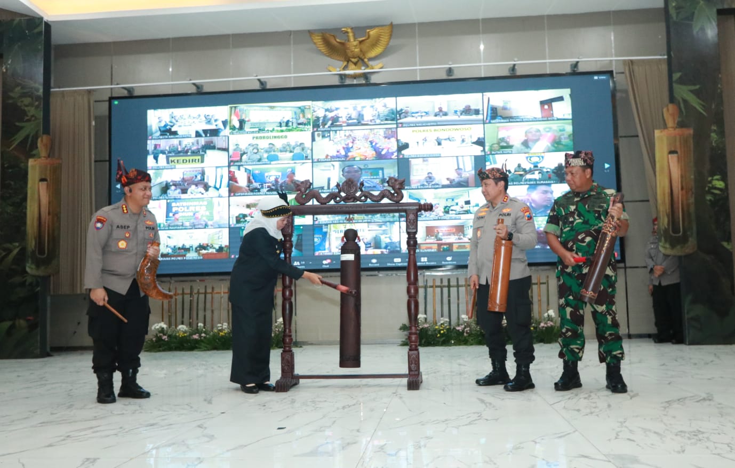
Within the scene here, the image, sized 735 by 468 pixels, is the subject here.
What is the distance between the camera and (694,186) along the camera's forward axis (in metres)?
7.18

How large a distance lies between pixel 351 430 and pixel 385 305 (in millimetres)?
5024

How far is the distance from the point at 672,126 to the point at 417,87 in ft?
9.85

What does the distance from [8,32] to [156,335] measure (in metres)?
4.18

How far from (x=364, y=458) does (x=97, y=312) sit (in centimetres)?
242

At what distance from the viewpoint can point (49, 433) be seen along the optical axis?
3322 millimetres

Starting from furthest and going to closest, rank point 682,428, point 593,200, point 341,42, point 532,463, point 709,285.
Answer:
point 341,42, point 709,285, point 593,200, point 682,428, point 532,463

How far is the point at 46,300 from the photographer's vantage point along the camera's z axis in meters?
7.78

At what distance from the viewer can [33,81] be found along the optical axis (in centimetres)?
791

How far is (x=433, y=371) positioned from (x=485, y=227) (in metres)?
1.55

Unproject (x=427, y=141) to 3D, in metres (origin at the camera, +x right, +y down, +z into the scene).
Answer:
(0.75, -1.17, 8.11)

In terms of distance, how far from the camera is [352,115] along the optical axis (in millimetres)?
8234

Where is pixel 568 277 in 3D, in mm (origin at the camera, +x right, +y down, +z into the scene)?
(1306, 284, 4199)

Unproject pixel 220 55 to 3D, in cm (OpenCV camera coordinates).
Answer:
(-202, -245, 885)

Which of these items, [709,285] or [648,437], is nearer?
[648,437]

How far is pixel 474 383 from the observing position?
186 inches

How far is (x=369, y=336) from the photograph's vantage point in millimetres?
8227

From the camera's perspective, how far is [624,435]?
2930mm

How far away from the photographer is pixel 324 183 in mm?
8219

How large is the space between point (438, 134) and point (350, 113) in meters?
1.15

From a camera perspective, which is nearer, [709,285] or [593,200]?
[593,200]

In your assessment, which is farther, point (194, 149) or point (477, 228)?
point (194, 149)

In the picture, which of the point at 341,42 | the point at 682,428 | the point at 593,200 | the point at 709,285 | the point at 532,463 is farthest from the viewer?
the point at 341,42
